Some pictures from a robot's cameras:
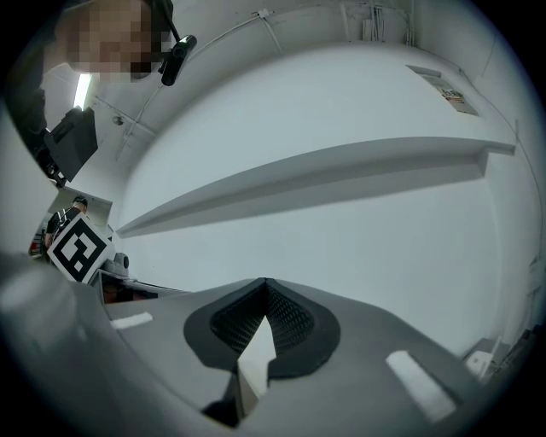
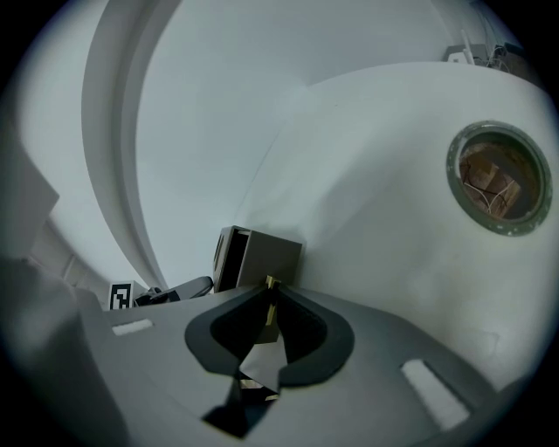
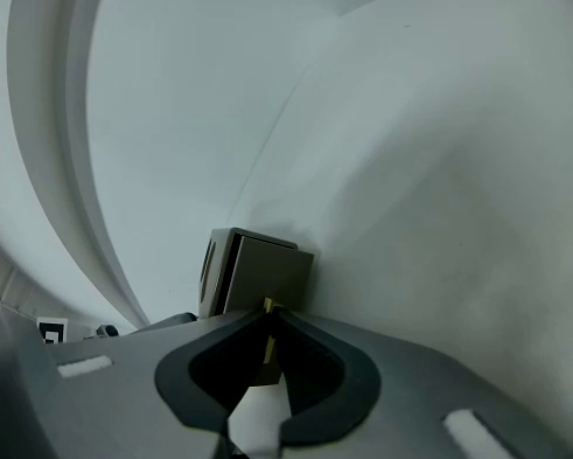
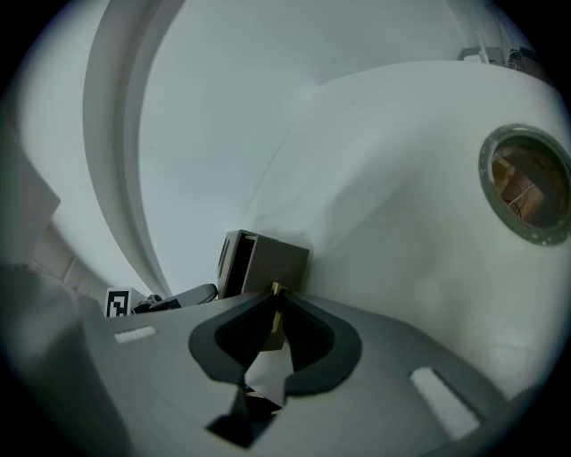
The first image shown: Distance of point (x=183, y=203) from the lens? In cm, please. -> 83.5
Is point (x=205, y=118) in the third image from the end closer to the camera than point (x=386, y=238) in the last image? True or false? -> False.
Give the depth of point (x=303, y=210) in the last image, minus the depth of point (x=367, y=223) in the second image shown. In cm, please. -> 10.8
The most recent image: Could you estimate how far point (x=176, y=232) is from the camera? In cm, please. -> 69.4
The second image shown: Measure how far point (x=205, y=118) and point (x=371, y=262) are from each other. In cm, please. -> 55.5
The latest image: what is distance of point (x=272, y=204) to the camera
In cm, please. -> 32.7
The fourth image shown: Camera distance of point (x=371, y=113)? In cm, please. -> 12.3
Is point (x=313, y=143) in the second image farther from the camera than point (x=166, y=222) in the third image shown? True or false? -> False.
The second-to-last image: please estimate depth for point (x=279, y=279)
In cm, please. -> 12.7
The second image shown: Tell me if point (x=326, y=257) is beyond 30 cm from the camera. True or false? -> False.
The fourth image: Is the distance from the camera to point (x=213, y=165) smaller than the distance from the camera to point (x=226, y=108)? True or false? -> False.
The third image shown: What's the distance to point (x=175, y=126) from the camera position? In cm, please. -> 37.0
